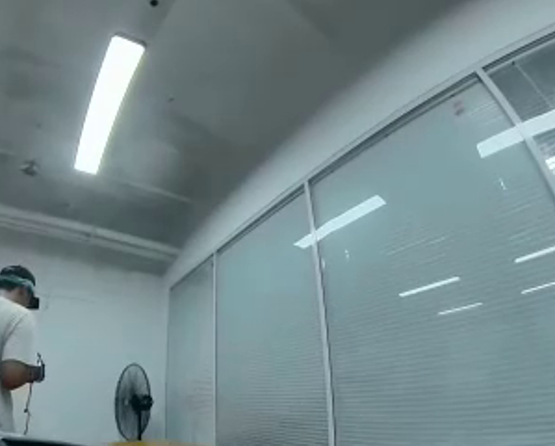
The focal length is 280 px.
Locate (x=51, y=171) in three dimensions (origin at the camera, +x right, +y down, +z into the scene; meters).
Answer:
(-2.207, -0.668, 2.427)

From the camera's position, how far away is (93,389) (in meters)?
2.030

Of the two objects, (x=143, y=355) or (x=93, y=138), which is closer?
(x=93, y=138)

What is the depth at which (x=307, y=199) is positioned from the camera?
1.669 m

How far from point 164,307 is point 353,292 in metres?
2.386

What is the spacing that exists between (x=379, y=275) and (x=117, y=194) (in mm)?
2770

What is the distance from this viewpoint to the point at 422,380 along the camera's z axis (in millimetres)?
869

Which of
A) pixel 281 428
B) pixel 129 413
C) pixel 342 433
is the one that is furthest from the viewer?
pixel 129 413

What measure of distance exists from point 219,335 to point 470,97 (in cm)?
201.1

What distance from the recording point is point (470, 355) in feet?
2.594

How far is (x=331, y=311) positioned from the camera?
128.9 centimetres

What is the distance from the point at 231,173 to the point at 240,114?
541mm

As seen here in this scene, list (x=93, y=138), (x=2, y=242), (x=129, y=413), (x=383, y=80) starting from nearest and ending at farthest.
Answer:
(x=383, y=80), (x=93, y=138), (x=129, y=413), (x=2, y=242)

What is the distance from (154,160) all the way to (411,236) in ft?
8.104

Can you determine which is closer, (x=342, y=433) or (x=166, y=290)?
(x=342, y=433)

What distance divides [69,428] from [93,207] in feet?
7.786

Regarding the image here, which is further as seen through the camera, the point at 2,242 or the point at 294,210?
the point at 2,242

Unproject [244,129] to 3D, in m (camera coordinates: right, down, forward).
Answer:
(-0.278, -0.825, 2.545)

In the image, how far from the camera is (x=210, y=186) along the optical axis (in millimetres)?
2733

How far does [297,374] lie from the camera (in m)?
1.282

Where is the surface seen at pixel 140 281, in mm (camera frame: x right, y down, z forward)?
(-1542, 590, 2901)

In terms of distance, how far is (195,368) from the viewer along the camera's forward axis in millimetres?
2042

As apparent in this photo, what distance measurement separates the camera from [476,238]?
94.1 centimetres
